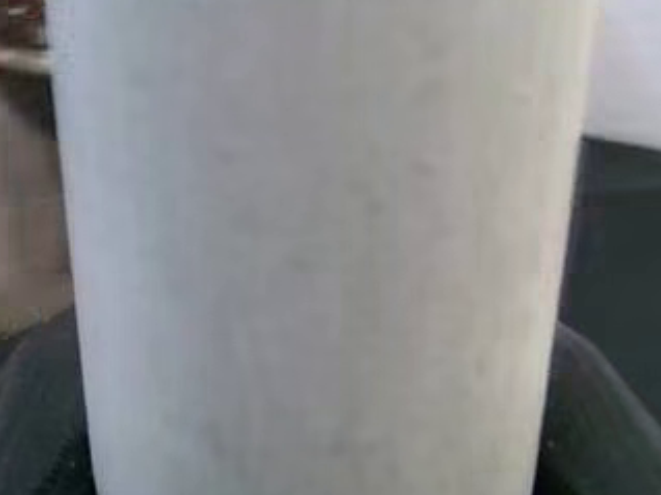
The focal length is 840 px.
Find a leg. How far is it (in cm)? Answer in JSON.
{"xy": [322, 220], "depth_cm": 5.1}
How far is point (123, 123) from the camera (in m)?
0.053
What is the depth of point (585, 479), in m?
0.060
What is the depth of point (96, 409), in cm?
6.1
